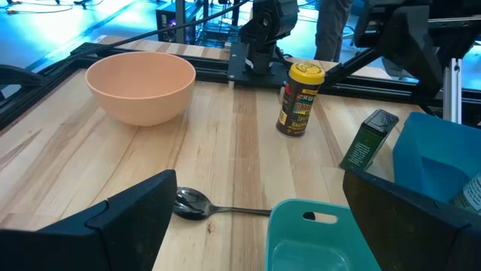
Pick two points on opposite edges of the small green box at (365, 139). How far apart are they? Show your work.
Physical size ≈ 3.3 cm
Edge pixels: (356, 134), (379, 149)
Apparent size = √((379 − 356)² + (149 − 134)²) = 27 px
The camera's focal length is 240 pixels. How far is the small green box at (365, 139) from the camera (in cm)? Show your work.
Depth = focal length × physical size / apparent size = 240 × 3.3 / 27 = 29.3 cm
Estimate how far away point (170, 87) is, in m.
0.412
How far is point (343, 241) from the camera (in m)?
0.241
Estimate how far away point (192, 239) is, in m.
0.248
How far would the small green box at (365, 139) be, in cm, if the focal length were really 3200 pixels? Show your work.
Depth = focal length × physical size / apparent size = 3200 × 3.3 / 27 = 391.1 cm
